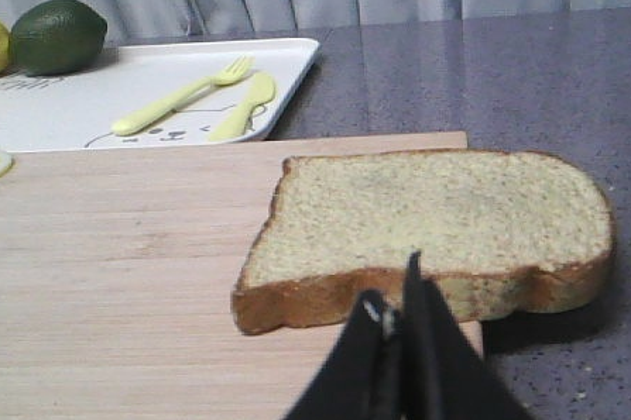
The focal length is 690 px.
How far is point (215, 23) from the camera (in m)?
0.778
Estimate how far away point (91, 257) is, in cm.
30.4
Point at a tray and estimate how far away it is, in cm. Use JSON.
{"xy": [26, 96], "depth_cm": 58.9}
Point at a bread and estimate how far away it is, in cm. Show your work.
Position in the image: (434, 230)
Opposite edges: (252, 247), (613, 225)
Apparent size = sqrt((613 - 252)^2 + (247 - 225)^2) = 362 px
Physical size ≈ 13.7 cm
Distance = focal length * physical size / apparent size = 690 * 13.7 / 362 = 26.1 cm
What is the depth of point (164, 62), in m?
0.657
